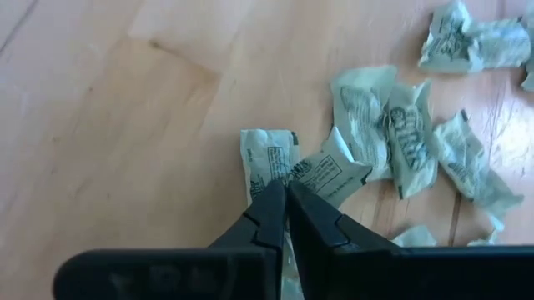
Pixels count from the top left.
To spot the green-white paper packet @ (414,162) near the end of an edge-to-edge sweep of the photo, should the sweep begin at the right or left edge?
left

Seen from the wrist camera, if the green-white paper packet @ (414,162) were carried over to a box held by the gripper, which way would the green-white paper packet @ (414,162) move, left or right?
left

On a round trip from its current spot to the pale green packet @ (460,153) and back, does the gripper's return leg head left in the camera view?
yes

